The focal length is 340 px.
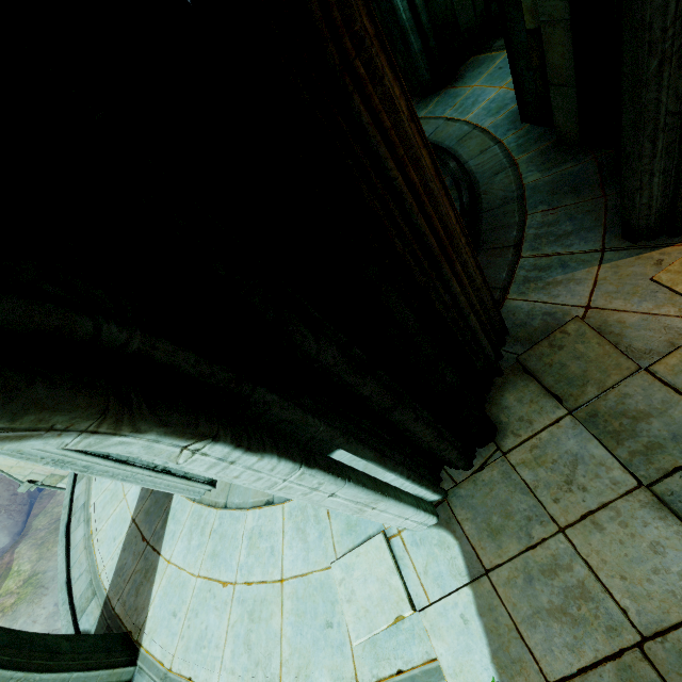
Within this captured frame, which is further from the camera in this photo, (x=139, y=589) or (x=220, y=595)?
(x=139, y=589)

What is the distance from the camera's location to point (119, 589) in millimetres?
5980

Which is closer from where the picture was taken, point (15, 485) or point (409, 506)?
point (409, 506)

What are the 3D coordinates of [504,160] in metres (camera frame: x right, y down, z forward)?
(2.85, -3.15, 5.95)

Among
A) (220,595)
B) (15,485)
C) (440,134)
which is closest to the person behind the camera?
(220,595)

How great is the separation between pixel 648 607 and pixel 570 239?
394 centimetres

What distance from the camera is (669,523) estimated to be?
2.76 metres

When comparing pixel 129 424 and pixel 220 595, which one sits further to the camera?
pixel 220 595

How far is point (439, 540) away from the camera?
11.9ft

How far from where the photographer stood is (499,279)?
480cm

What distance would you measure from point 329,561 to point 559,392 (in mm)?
3301

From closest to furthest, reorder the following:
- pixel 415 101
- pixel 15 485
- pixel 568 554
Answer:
pixel 568 554, pixel 415 101, pixel 15 485

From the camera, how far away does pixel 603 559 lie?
2865 mm

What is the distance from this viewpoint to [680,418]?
3.04 m

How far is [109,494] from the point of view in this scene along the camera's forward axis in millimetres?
7719

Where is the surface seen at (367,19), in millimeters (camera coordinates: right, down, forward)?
(147, -1808, 1919)

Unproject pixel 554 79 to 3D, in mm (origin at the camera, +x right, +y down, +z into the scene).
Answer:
(2969, -3635, 4738)

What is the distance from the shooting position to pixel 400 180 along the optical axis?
6.99ft

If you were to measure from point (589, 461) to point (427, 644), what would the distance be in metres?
2.31

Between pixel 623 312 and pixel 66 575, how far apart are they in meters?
10.6

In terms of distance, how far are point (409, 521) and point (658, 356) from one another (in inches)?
116

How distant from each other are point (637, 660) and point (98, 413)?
389cm

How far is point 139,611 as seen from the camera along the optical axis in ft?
18.0
